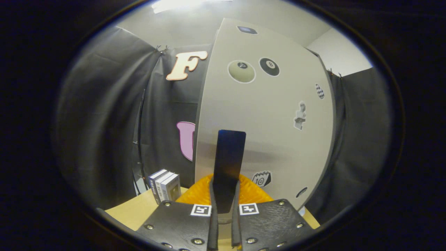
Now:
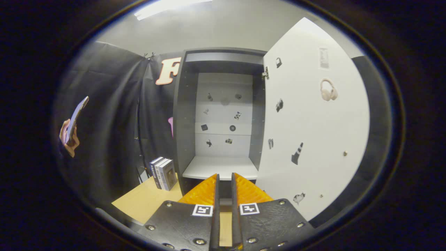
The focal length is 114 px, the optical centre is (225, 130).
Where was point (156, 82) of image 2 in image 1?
[167, 77]
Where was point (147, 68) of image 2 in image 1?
[158, 61]
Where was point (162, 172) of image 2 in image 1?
[165, 189]
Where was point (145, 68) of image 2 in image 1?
[155, 61]
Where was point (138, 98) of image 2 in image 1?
[142, 94]
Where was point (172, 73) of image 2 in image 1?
[187, 68]
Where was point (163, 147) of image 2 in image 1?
[167, 157]
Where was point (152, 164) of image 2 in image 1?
[152, 178]
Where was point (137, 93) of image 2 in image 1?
[143, 88]
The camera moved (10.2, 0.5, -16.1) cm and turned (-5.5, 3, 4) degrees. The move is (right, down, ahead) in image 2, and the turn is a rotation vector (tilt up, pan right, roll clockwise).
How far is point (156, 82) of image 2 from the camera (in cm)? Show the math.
In image 1: (167, 77)
Lens distortion: too large to triangulate
Depth by eye ~ 72.1 cm
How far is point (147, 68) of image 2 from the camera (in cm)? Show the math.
In image 1: (158, 61)
Lens distortion: too large to triangulate
Depth by eye ~ 68.8 cm
